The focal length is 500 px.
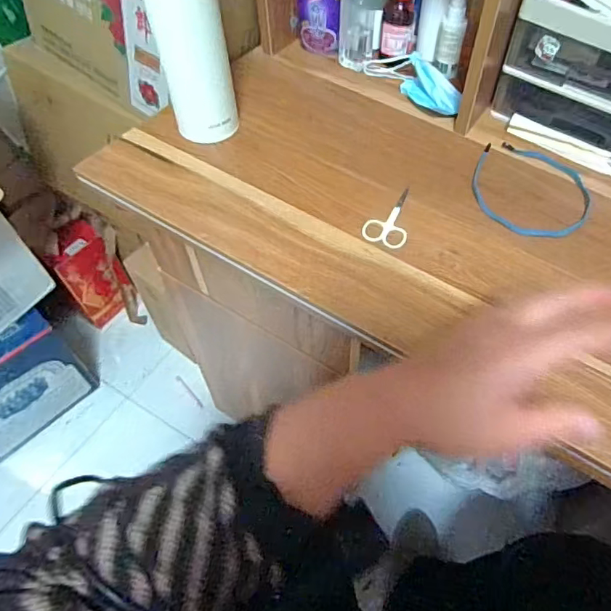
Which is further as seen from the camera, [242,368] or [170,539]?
[242,368]

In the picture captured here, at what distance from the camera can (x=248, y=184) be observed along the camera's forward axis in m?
0.51

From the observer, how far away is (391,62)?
0.61 metres

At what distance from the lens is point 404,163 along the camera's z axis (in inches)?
20.45

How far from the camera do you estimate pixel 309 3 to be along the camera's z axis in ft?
1.93

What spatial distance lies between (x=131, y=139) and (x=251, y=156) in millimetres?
131

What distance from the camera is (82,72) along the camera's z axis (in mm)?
786

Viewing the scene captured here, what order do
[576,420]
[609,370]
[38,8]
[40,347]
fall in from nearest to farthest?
[576,420], [609,370], [38,8], [40,347]

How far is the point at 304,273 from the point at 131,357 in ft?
2.85

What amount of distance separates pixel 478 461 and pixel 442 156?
1.851 feet

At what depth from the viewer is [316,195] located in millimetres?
505

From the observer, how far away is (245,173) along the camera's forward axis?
0.52 meters

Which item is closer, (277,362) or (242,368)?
(277,362)

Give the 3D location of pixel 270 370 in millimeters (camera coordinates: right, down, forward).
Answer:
(-41, 82, 708)

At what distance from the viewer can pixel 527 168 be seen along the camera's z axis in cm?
50.8

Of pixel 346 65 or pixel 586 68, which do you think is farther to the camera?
pixel 346 65

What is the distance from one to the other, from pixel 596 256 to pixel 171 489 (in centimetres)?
40.6

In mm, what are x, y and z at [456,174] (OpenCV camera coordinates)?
(163, -141, 507)

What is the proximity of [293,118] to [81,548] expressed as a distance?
0.45 metres

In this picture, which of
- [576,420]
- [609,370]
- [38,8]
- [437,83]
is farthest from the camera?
[38,8]

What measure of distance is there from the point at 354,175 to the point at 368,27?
0.23 meters

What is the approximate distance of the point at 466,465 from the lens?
865 mm

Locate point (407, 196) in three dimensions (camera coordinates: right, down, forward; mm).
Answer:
(105, -112, 494)
